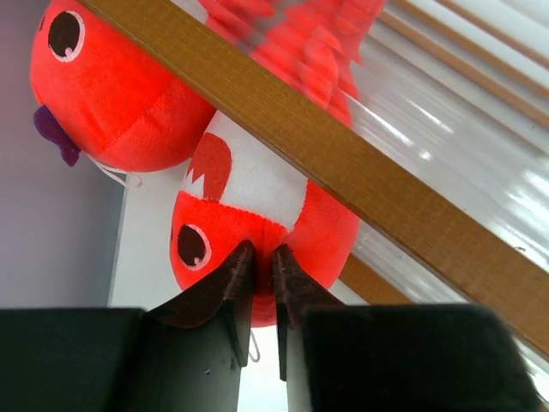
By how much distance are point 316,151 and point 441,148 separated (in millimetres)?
168

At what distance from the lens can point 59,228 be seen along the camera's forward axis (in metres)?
0.271

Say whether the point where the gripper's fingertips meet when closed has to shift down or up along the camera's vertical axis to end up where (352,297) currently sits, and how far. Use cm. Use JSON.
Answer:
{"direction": "down", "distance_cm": 4.9}

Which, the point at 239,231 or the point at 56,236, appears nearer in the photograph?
the point at 239,231

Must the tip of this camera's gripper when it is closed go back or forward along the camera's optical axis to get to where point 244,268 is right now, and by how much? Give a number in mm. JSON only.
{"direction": "back", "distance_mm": 41}

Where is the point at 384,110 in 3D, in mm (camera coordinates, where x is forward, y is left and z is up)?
(244, -79, 73)

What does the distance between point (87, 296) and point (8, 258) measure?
0.279 ft

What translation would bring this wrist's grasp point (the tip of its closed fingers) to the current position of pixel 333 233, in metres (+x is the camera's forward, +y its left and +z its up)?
(0.003, -0.031, 0.006)

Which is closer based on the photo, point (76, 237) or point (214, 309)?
point (214, 309)

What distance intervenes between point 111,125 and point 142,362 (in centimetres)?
17.2

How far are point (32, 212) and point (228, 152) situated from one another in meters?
0.189

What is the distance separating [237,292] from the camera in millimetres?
89

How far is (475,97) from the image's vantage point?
23.2 cm

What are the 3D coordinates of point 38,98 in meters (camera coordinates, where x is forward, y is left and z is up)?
(0.183, 0.132, 0.062)

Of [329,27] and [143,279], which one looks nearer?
[329,27]

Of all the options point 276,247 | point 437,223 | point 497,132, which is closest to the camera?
point 437,223

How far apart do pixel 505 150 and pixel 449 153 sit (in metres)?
0.036

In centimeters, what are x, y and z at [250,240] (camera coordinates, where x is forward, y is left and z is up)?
(13.9, 1.1, -1.2)

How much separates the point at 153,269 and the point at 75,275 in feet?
0.237

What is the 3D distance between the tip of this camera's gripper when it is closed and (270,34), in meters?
0.099

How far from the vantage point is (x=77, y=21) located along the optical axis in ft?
0.531

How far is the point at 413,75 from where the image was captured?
0.791ft

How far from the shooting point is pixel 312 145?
0.357 feet

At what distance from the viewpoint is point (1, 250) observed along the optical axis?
227 mm

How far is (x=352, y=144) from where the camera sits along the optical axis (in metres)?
0.107

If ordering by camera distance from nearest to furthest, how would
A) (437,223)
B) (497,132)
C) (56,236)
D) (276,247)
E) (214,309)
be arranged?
(214,309) < (437,223) < (276,247) < (497,132) < (56,236)

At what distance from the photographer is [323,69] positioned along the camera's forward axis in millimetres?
147
